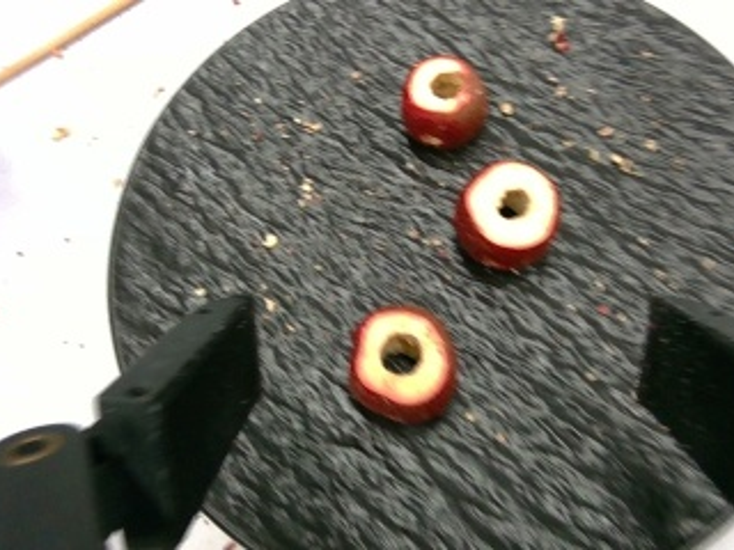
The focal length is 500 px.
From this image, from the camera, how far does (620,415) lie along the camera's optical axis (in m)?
0.13

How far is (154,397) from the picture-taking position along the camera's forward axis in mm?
62

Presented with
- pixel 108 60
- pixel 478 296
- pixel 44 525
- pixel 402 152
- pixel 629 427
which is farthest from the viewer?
pixel 108 60

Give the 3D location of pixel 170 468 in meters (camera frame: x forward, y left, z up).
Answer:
(0.064, 0.024, -0.024)

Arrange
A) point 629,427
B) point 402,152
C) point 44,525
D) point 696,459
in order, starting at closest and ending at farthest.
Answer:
1. point 44,525
2. point 696,459
3. point 629,427
4. point 402,152

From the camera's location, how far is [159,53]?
0.714 feet

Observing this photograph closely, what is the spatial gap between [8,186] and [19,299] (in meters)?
0.05

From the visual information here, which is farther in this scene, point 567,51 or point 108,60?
point 108,60

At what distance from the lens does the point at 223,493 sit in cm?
13.1

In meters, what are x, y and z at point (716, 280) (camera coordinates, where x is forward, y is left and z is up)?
(0.136, -0.101, -0.002)

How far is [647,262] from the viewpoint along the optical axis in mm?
144

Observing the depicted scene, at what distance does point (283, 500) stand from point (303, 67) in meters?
0.14

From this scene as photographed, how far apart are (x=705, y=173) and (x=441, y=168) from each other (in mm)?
83

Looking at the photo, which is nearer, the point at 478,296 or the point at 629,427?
the point at 629,427

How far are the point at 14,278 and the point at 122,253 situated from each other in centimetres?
6.0

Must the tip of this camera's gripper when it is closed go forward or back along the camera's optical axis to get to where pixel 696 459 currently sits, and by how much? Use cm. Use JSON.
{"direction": "back", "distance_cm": 3.4}

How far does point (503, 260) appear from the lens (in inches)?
5.52

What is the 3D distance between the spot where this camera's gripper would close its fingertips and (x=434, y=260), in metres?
0.05

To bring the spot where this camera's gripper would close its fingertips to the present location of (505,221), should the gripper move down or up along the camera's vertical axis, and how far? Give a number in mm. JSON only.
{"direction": "up", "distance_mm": 22}

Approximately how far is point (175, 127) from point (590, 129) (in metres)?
0.14

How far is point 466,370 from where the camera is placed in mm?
143

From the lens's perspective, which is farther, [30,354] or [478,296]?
[30,354]

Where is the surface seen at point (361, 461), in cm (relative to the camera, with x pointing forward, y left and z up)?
(13.5, 0.1, -5.0)

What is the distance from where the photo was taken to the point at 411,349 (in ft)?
0.44

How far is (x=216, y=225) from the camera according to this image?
6.57 inches

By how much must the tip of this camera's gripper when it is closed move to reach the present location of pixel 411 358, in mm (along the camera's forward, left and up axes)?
(23, 5, -16)

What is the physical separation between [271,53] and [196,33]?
0.192ft
